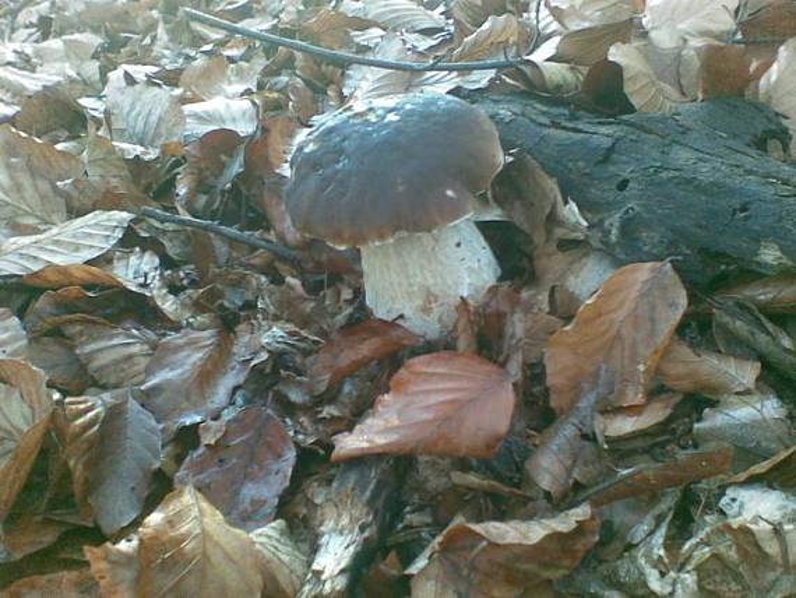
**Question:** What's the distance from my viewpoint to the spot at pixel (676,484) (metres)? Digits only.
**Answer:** 0.411

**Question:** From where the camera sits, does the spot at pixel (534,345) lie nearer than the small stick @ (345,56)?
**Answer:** Yep

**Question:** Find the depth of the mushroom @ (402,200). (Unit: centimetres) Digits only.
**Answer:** 45.2

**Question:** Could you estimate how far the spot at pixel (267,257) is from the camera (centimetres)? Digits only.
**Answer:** 56.6

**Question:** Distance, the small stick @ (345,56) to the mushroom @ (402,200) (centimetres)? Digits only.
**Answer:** 17.9

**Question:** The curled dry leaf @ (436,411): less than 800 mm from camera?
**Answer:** Yep

